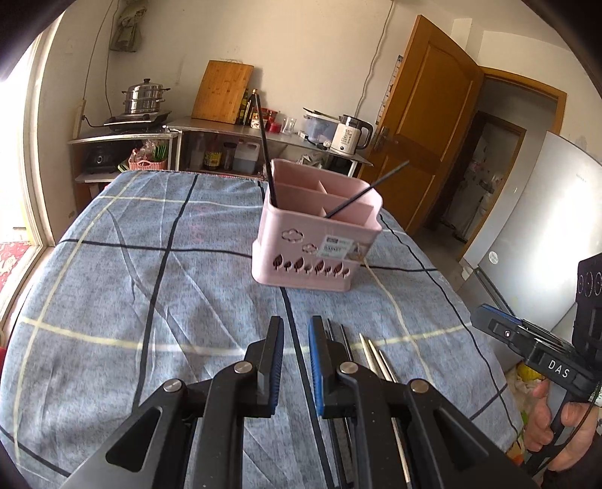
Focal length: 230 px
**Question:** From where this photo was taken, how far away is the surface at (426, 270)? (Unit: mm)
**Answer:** Around 459 millimetres.

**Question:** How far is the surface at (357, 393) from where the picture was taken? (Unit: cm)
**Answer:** Around 6.6 centimetres.

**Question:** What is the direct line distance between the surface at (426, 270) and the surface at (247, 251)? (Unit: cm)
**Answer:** Around 38.2 centimetres.

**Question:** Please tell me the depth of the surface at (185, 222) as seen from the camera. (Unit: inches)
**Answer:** Around 13.7 inches.

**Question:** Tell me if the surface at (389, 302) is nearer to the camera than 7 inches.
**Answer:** No.

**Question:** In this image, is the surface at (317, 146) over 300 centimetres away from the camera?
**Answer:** No.

